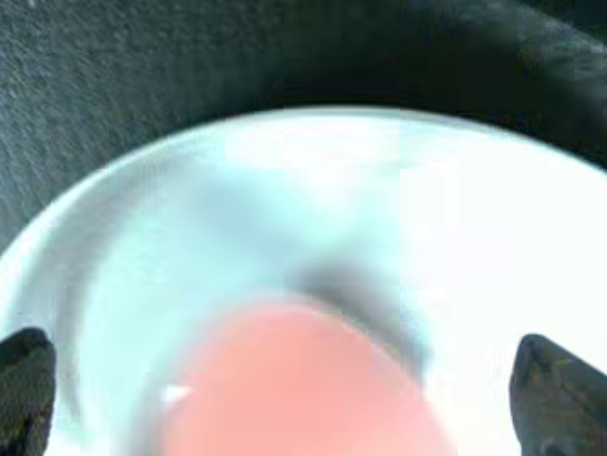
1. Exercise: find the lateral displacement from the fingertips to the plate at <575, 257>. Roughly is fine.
right: 6 cm
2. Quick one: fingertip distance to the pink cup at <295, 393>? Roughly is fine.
6 cm
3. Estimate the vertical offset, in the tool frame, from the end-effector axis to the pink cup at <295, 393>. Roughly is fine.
down: 4 cm
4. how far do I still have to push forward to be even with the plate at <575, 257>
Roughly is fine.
3 cm
